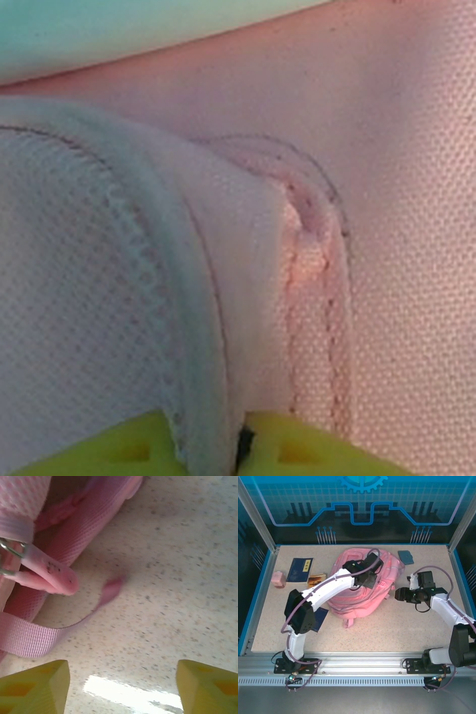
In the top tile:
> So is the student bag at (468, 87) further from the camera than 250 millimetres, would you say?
no
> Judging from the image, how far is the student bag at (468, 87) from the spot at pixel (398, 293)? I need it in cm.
3.2
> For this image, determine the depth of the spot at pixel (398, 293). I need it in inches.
4.4
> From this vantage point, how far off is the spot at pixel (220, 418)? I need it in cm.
8.5
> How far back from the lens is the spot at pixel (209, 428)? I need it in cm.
8.5
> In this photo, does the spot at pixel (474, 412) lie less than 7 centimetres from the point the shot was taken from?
no
